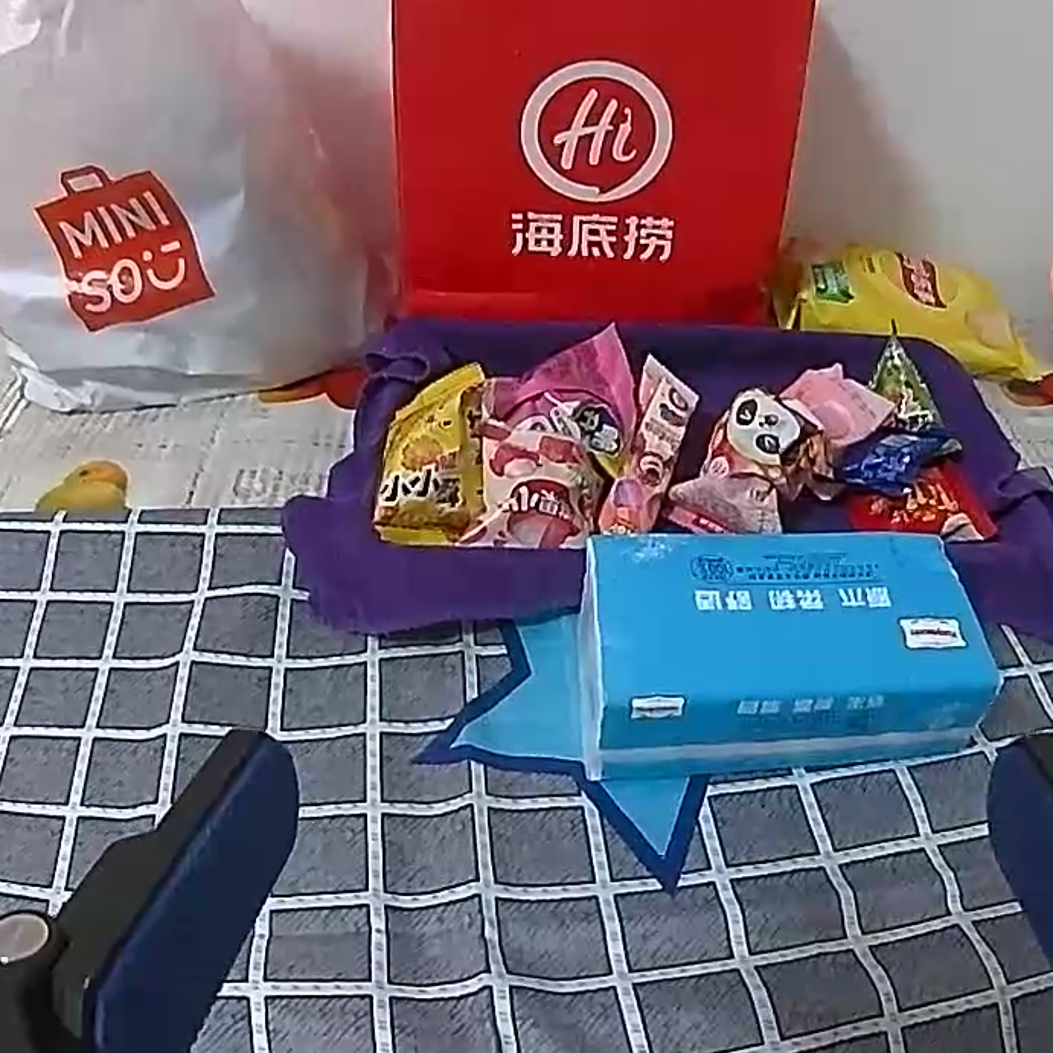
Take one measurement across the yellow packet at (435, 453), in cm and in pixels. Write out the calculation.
Physical size ≈ 4.4 cm
Opposite edges: (383, 452), (480, 455)
Size in the image = √((480 - 383)² + (455 - 452)²) = 97 px
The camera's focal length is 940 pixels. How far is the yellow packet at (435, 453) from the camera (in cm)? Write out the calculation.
Distance from the camera = focal length · physical size / size in the image = 940 · 4.4 / 97 = 42.6 cm
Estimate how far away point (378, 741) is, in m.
0.353
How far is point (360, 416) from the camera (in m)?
0.481
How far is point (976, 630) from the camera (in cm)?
35.4
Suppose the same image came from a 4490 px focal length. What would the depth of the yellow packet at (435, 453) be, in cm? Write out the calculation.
Distance from the camera = focal length · physical size / size in the image = 4490 · 4.4 / 97 = 203.7 cm
